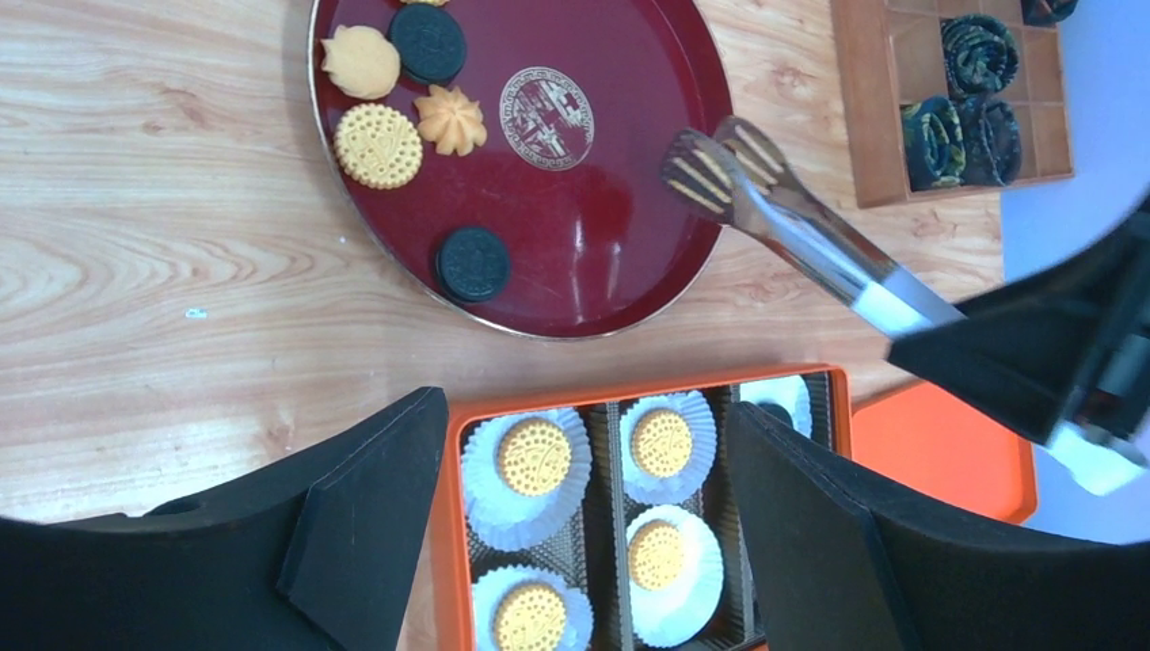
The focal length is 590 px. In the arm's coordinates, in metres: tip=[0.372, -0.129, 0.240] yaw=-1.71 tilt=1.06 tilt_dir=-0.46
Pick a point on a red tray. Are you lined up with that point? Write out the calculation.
Red tray: at (609, 244)
Going straight down, the gripper lands at: (398, 391)
Error right in the image ≈ 0.141 m
Error up in the image ≈ 0.107 m
Image right, in the arm's axes = (cos(yaw), sin(yaw)) = (cos(-1.71), sin(-1.71)) = (-0.139, -0.990)
Image up, in the arm's axes = (-sin(yaw), cos(yaw)) = (0.990, -0.139)
Move = error right × image right + error up × image up = 0.141 × (-0.139, -0.990) + 0.107 × (0.990, -0.139) = (0.086, -0.154) m
Goal = tip + move = (0.372, -0.129) + (0.086, -0.154) = (0.458, -0.283) m
Distance to move = √(0.086² + (-0.154)²) = 0.176 m
Lined up (within 0.02 m)? 0.176 ≥ 0.02, so no
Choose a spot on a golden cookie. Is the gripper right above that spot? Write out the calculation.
Golden cookie: at (377, 139)
Going straight down, the gripper lands at: (398, 391)
Error right in the image ≈ -0.024 m
Error up in the image ≈ 0.142 m
Image right, in the arm's axes = (cos(yaw), sin(yaw)) = (cos(-1.71), sin(-1.71)) = (-0.139, -0.990)
Image up, in the arm's axes = (-sin(yaw), cos(yaw)) = (0.990, -0.139)
Move = error right × image right + error up × image up = -0.024 × (-0.139, -0.990) + 0.142 × (0.990, -0.139) = (0.144, 0.004) m
Goal = tip + move = (0.372, -0.129) + (0.144, 0.004) = (0.516, -0.125) m
Distance to move = √(0.144² + 0.004²) = 0.144 m
Lined up (within 0.02 m)? 0.144 ≥ 0.02, so no
